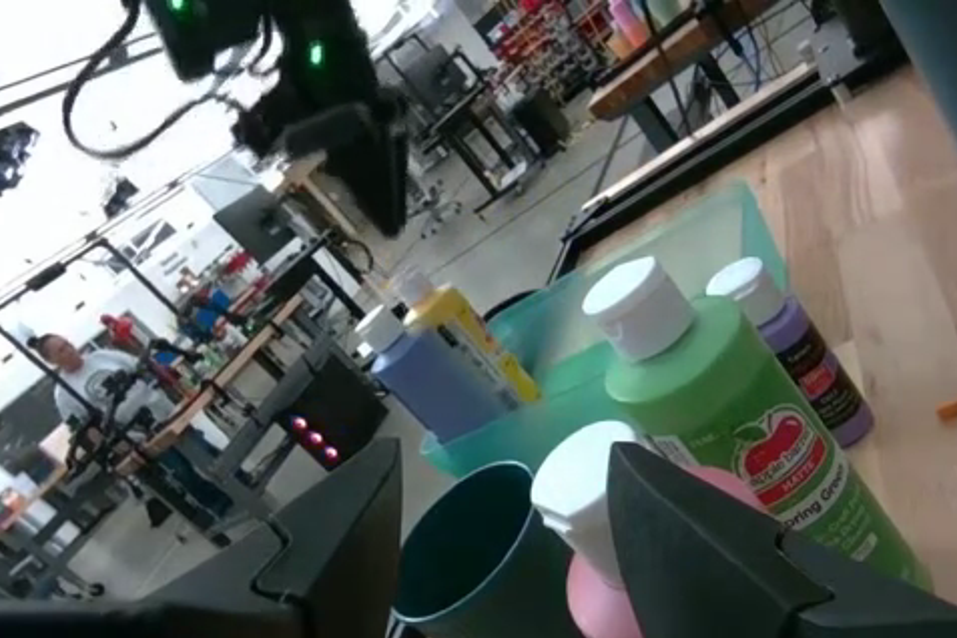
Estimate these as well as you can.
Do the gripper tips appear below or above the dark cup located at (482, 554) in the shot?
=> above
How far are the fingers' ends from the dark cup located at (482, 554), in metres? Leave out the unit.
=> 0.210
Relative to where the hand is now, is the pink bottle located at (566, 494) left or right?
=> right
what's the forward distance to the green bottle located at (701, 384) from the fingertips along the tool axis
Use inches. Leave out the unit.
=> 3.0
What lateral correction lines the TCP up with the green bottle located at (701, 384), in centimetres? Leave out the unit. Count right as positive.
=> 5.9
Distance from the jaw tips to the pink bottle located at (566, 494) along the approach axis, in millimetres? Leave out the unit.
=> 17
